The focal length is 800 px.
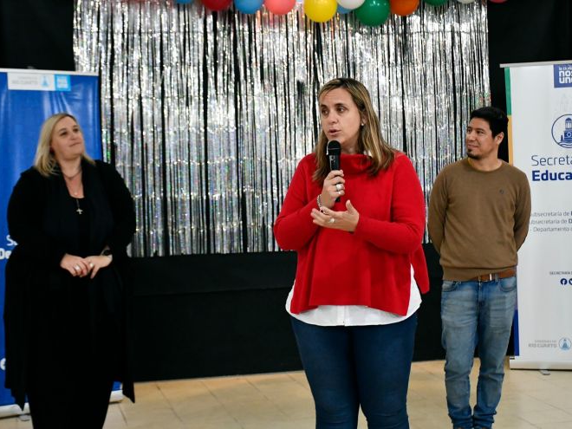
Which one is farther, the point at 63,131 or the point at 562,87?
the point at 562,87

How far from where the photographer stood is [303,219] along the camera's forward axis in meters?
2.34

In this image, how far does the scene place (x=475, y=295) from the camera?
3738 mm

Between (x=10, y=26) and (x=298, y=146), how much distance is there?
211 centimetres

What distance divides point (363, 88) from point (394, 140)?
3.59 metres

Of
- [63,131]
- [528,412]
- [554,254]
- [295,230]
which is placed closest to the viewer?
[295,230]

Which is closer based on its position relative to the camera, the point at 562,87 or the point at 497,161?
the point at 497,161

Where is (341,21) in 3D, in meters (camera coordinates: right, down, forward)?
(0.41, -1.42, 5.85)

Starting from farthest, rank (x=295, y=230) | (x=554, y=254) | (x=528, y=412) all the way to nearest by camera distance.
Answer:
1. (x=554, y=254)
2. (x=528, y=412)
3. (x=295, y=230)

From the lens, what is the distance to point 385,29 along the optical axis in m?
5.93

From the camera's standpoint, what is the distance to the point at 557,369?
5469 millimetres

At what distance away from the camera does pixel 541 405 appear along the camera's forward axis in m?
4.61

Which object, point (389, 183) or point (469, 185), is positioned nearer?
point (389, 183)

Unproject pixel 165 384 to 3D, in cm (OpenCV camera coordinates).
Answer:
(-83, 117, 554)

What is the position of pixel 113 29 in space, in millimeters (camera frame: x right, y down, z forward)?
(-1174, -1261, 5493)

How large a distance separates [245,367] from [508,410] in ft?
6.53

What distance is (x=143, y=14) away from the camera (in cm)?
555

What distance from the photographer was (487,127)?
3.81m

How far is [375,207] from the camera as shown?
2.39 m

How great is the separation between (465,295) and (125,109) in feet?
9.40

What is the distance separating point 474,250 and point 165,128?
2646 millimetres

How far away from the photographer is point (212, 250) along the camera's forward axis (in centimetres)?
569

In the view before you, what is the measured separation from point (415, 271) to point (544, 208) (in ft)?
10.3
